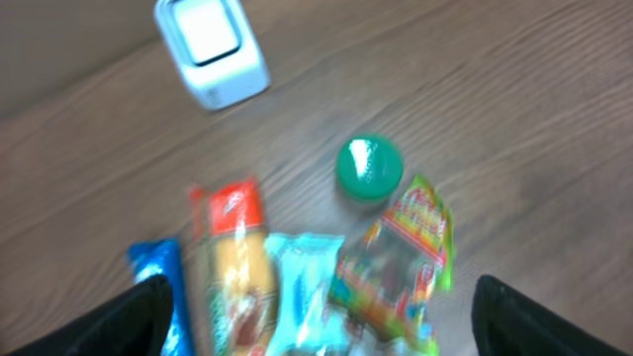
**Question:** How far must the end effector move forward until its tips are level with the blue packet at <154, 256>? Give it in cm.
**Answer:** 20.9 cm

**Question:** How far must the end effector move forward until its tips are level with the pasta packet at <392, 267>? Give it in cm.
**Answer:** 18.1 cm

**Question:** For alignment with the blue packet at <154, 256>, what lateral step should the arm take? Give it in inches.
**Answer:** Left: 7.1 in

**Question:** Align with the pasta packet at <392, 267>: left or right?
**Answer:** Right

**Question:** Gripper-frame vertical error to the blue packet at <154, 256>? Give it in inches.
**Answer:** Down: 6.3 in

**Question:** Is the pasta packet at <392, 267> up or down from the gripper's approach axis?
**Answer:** Down

